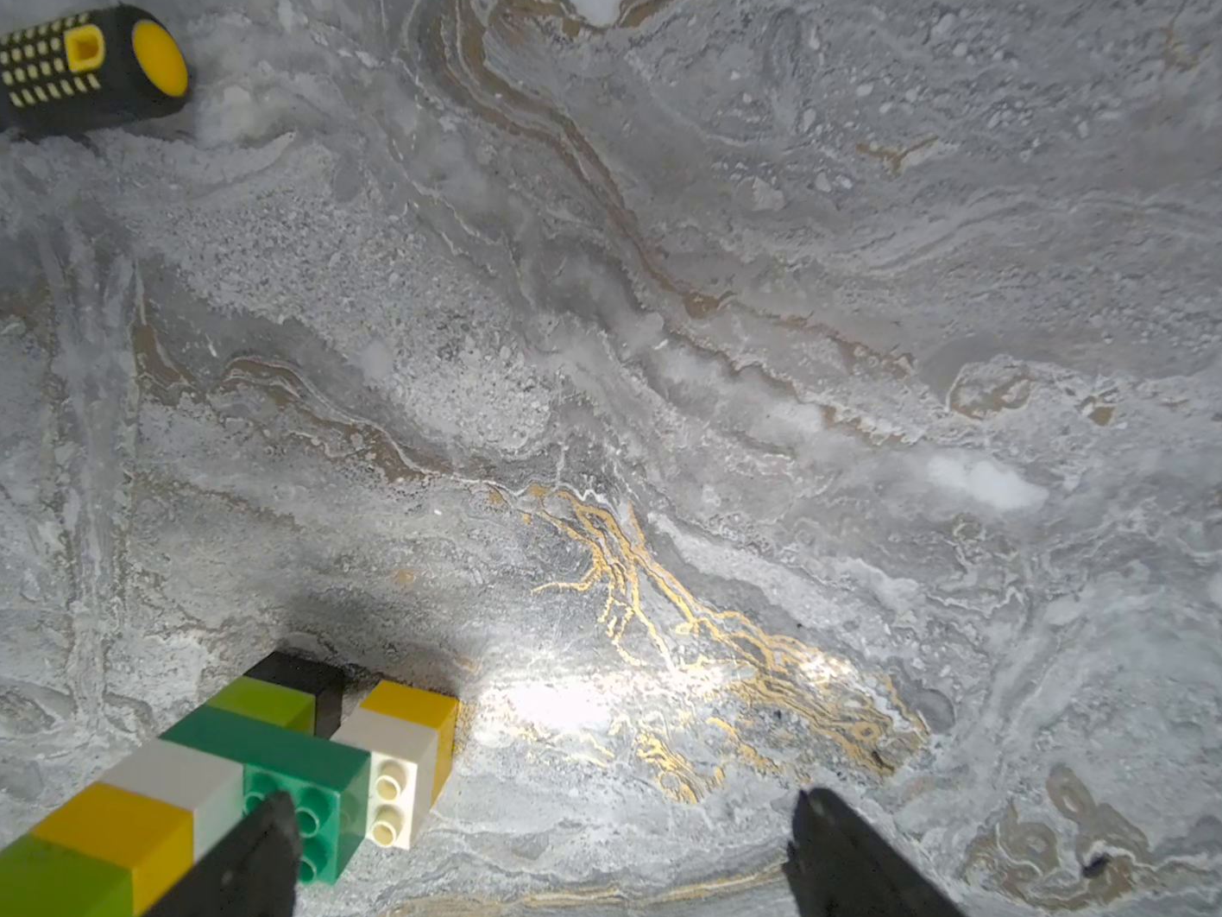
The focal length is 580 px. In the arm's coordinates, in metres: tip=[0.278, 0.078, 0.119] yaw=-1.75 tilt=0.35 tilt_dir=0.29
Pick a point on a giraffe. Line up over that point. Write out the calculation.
Giraffe: at (155, 814)
Spot straight below the gripper: (610, 597)
Error right in the image ≈ -0.116 m
Error up in the image ≈ -0.039 m
Image right, in the arm's axes = (cos(yaw), sin(yaw)) = (cos(-1.75), sin(-1.75)) = (-0.178, -0.984)
Image up, in the arm's axes = (-sin(yaw), cos(yaw)) = (0.984, -0.178)
Move = error right × image right + error up × image up = -0.116 × (-0.178, -0.984) + (-0.039) × (0.984, -0.178) = (-0.018, 0.121) m
Goal = tip + move = (0.278, 0.078) + (-0.018, 0.121) = (0.260, 0.199) m
Length of the move = √((-0.018)² + 0.121²) = 0.122 m
Already lined up (within 0.02 m)? 0.122 ≥ 0.02, so no
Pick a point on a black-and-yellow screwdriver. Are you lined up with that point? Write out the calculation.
Black-and-yellow screwdriver: at (64, 69)
Spot straight below the gripper: (610, 597)
Error right in the image ≈ -0.171 m
Error up in the image ≈ 0.158 m
Image right, in the arm's axes = (cos(yaw), sin(yaw)) = (cos(-1.75), sin(-1.75)) = (-0.178, -0.984)
Image up, in the arm's axes = (-sin(yaw), cos(yaw)) = (0.984, -0.178)
Move = error right × image right + error up × image up = -0.171 × (-0.178, -0.984) + 0.158 × (0.984, -0.178) = (0.186, 0.140) m
Goal = tip + move = (0.278, 0.078) + (0.186, 0.140) = (0.464, 0.218) m
Length of the move = √(0.186² + 0.140²) = 0.233 m
Lined up (within 0.02 m)? 0.233 ≥ 0.02, so no
